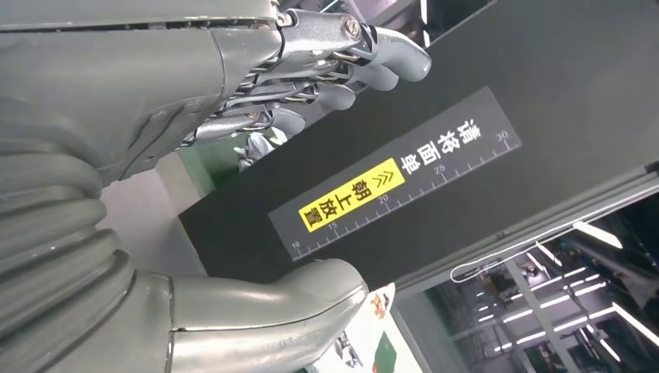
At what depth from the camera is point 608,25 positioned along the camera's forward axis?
222mm

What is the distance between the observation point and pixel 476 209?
0.844 ft

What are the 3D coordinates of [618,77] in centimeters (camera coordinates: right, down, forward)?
(19.2, -7.5, 22.2)

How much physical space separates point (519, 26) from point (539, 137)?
0.08 meters

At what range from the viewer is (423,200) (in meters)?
0.27

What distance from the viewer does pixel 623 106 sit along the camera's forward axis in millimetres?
222

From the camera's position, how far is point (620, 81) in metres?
0.22

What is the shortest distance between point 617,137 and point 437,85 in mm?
126

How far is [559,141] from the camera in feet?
0.77

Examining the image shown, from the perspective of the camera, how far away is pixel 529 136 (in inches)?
9.50

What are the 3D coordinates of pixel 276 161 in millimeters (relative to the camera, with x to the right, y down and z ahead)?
(-52, -25, 310)

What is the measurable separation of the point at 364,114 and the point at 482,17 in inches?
4.40

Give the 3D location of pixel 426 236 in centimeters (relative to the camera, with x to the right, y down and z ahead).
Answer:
(7.6, 3.9, 27.1)

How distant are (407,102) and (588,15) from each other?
13.1 centimetres

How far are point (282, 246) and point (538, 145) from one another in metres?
0.23

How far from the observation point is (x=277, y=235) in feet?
1.04

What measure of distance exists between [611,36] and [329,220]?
0.24m

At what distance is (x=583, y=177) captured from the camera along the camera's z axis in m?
0.23

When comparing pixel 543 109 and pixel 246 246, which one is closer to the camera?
pixel 543 109
